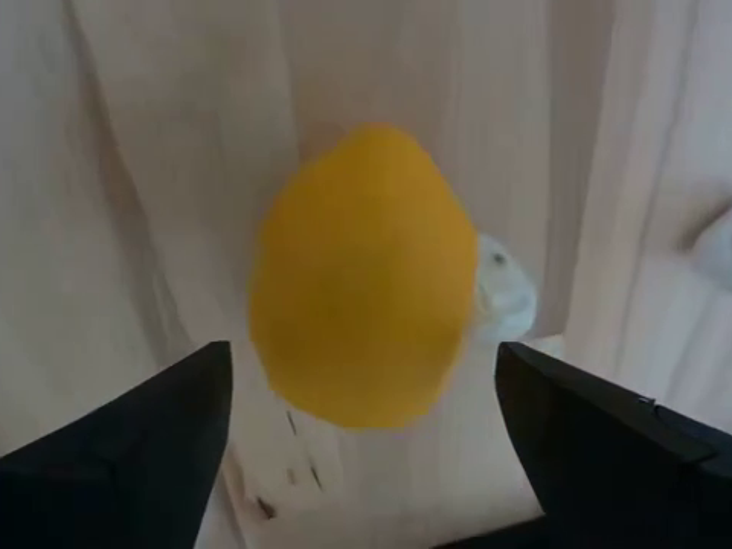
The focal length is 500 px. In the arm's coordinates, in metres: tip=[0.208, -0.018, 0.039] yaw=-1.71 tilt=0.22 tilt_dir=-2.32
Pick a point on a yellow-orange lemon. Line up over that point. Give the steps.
Yellow-orange lemon: pixel (363, 275)
Spot straight below the gripper: (370, 357)
Error right in the image ≈ -0.001 m
Error up in the image ≈ 0.018 m
Image right, in the arm's axes = (cos(yaw), sin(yaw)) = (cos(-1.71), sin(-1.71)) = (-0.139, -0.990)
Image up, in the arm's axes = (-sin(yaw), cos(yaw)) = (0.990, -0.139)
Move = error right × image right + error up × image up = -0.001 × (-0.139, -0.990) + 0.018 × (0.990, -0.139) = (0.018, -0.002) m
New position = tip + move = (0.208, -0.018) + (0.018, -0.002) = (0.226, -0.020) m
Distance to move = √(0.018² + (-0.002)²) = 0.018 m
Lined up to begin with (within 0.02 m)? 0.018 < 0.02, so yes
